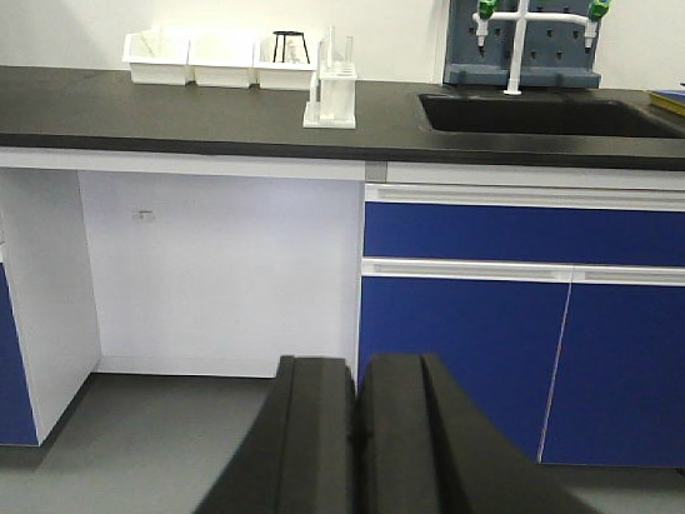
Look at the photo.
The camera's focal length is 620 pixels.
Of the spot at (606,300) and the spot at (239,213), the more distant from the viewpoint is the spot at (239,213).
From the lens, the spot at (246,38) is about 1.70 metres away.
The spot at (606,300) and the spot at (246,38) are 1.16 metres apart.
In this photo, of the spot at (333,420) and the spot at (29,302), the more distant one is the spot at (29,302).
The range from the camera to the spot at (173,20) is 1.70 metres.
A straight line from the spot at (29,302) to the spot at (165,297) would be 0.36 metres long.
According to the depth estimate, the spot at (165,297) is 1.59 metres from the camera.
